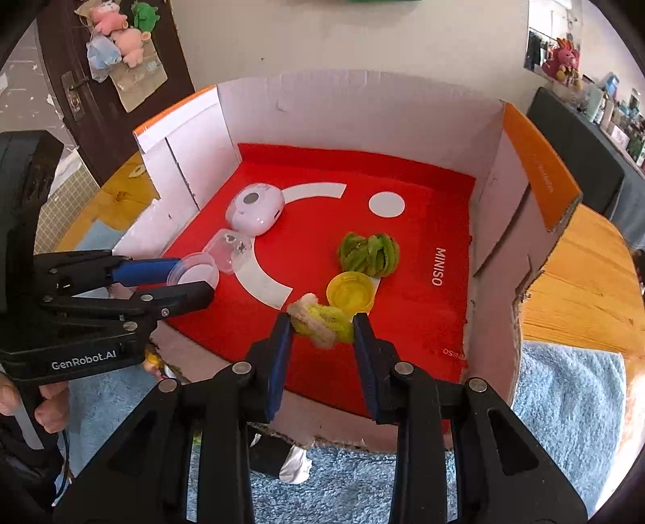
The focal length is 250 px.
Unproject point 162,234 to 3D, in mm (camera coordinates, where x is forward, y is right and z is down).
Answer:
(205, -152, -22)

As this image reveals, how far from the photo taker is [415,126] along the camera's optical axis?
0.177 metres

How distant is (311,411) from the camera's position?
0.358 feet

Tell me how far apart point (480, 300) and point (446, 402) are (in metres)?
0.104

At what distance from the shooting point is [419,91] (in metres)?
0.152

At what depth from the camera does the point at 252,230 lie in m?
0.194

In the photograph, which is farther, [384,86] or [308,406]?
[384,86]

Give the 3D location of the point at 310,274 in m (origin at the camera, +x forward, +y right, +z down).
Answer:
(0.178, -0.007, 0.012)

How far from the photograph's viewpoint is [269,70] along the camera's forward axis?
989mm

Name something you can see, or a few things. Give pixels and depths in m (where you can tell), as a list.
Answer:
- blue terry towel (564, 387)
- glossy yellow cap (350, 292): 0.156 m

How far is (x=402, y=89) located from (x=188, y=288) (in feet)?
0.695

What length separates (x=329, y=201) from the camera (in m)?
0.222

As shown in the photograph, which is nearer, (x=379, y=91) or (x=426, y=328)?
(x=426, y=328)

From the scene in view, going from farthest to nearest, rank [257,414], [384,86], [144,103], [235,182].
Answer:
[144,103] → [235,182] → [384,86] → [257,414]

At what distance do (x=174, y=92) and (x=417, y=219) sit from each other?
1.559 meters

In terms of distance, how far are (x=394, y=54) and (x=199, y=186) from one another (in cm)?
104.7

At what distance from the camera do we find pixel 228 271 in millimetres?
184

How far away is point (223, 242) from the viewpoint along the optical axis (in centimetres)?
18.8
